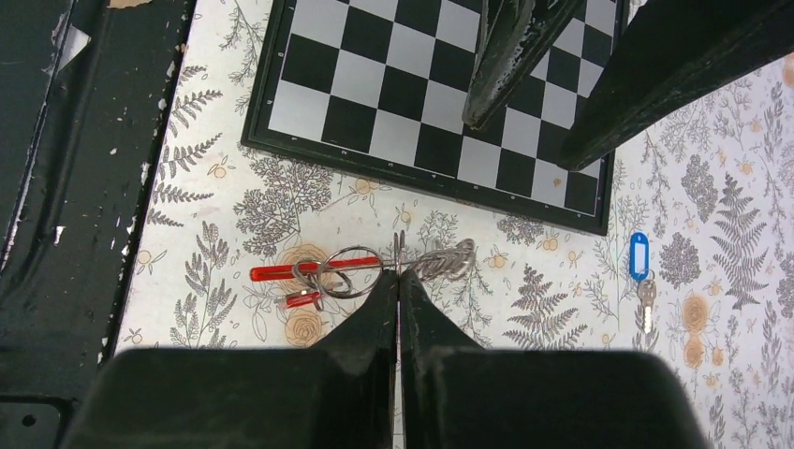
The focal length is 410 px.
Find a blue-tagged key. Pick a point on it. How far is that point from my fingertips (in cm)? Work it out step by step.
Where the fingertips would meet: at (398, 279), depth ≈ 14.9 cm
Blue-tagged key: at (638, 245), depth ≈ 40.6 cm
Forward = object depth − fingertip depth = 40.6 − 14.9 = 25.7 cm
Right of the fingertips ≈ 24.0 cm
Down from the fingertips ≈ -0.2 cm
Total distance = √(forward² + right² + down²) = √(25.7² + 24.0² + (-0.2)²) = 35.2 cm
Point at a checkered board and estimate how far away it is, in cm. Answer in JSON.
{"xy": [368, 61], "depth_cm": 30.0}
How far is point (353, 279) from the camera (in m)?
0.31
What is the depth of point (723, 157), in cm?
46.3
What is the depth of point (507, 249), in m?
0.36
